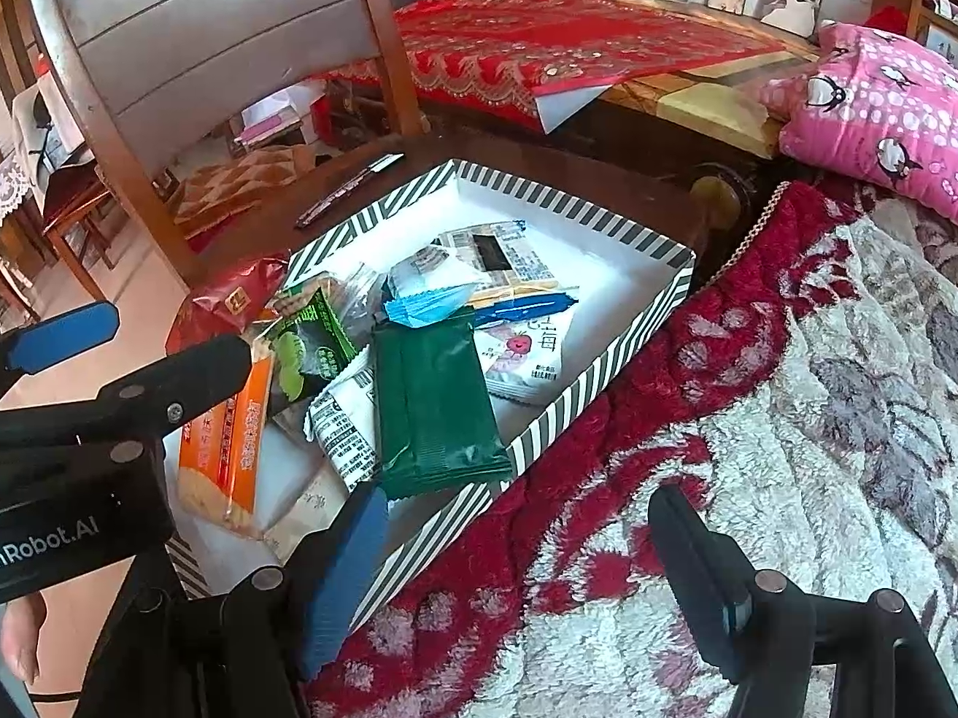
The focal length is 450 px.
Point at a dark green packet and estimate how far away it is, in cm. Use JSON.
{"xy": [435, 418], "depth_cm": 18.4}
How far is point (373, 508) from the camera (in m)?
0.103
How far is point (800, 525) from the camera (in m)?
0.193
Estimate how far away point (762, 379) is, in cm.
24.0
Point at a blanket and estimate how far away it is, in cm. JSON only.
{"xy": [845, 414], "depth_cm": 21.4}
